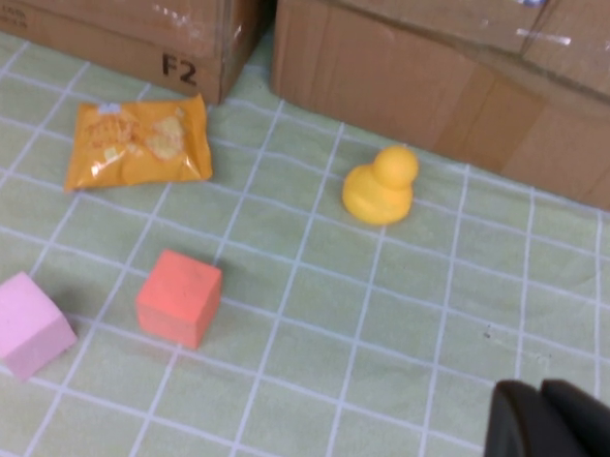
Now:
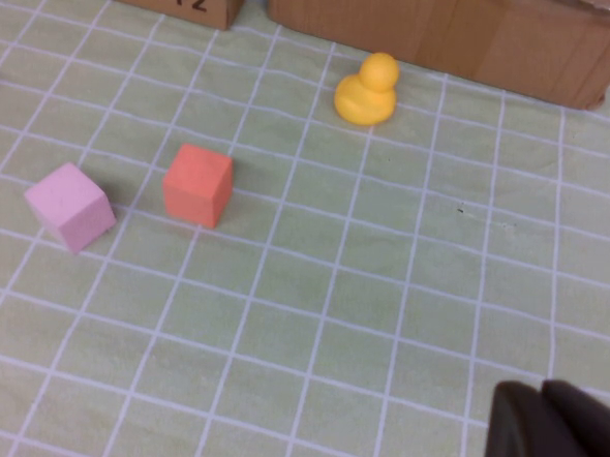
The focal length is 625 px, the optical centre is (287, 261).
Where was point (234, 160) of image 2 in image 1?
[223, 265]
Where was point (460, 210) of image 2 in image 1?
[487, 335]
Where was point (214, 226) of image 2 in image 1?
[197, 347]
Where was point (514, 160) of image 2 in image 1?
[546, 274]
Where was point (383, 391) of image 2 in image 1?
out of view
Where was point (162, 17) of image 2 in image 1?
[148, 85]
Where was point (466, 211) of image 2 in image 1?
[494, 336]
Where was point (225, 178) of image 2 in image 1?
[213, 293]
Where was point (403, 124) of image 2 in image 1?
[420, 224]
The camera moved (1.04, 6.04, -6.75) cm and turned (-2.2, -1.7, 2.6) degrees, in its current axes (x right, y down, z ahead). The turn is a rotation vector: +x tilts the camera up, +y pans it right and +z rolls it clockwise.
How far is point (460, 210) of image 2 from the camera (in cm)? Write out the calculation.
In image 1: (487, 335)
Lens distortion: small
Without the rotation = (487, 335) rotated by (2.2, 1.7, -2.6) degrees = (510, 302)
Disparity in y = 302 - 210 = 92 px
Pixels from centre = 302 - 261 = 41 px
Depth = (focal length · move down - pixels from centre · move ahead) / disparity = (625 · 6.04 - 41 · (-6.75)) / 92 = (3775 - (-276.75)) / 92 = 4051.75 / 92 = 44.0 cm
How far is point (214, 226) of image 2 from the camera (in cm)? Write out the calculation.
In image 1: (197, 347)
Lens distortion: small
Without the rotation = (197, 347) rotated by (2.2, 1.7, -2.6) degrees = (220, 326)
Disparity in y = 326 - 226 = 100 px
Pixels from centre = 326 - 261 = 65 px
Depth = (focal length · move down - pixels from centre · move ahead) / disparity = (625 · 6.04 - 65 · (-6.75)) / 100 = (3775 - (-438.75)) / 100 = 4213.75 / 100 = 42.1 cm
